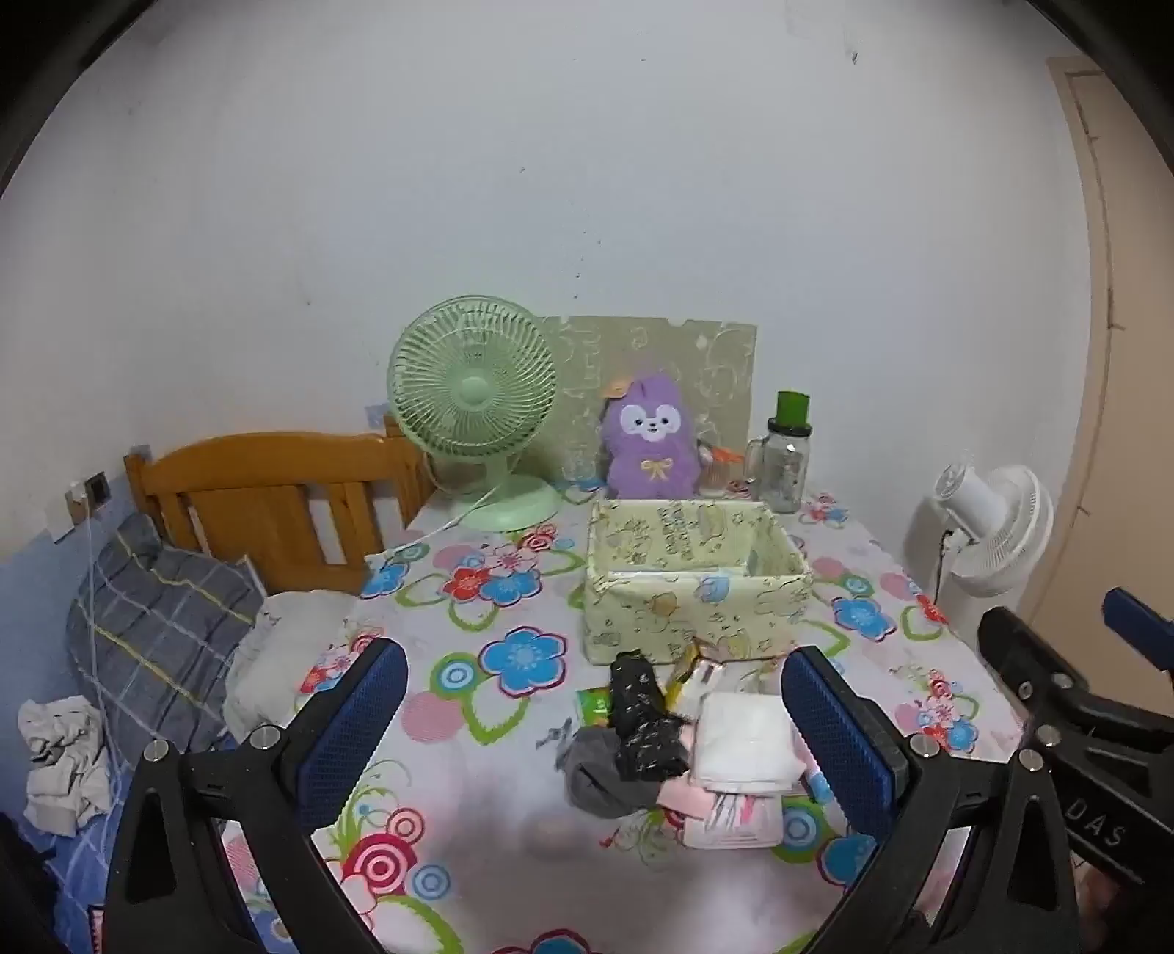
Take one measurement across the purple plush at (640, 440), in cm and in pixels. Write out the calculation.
Actual size ≈ 13.9 cm
Opposite edges: (605, 445), (693, 433)
Apparent size = √((693 − 605)² + (445 − 433)²) = 89 px
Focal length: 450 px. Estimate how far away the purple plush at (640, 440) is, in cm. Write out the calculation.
Distance from the camera = focal length × actual size / apparent size = 450 × 13.9 / 89 = 70.3 cm
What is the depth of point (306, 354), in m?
0.686
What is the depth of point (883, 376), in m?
0.710
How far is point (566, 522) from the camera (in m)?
0.666
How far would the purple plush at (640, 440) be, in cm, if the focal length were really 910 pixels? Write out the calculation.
Distance from the camera = focal length × actual size / apparent size = 910 × 13.9 / 89 = 142.1 cm
